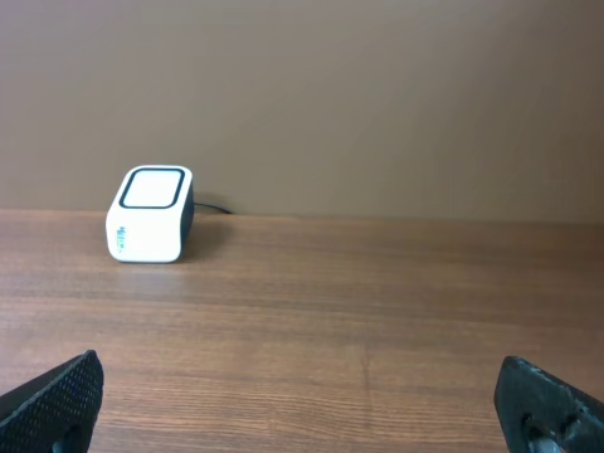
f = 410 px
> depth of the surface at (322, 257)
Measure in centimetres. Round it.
approx. 53 centimetres
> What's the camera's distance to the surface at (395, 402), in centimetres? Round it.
approx. 32 centimetres
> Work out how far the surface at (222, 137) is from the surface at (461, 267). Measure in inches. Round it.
approx. 15 inches
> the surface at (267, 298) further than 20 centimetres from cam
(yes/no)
yes
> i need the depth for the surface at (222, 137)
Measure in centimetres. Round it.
approx. 60 centimetres
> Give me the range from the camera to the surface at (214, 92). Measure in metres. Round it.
approx. 0.57 metres
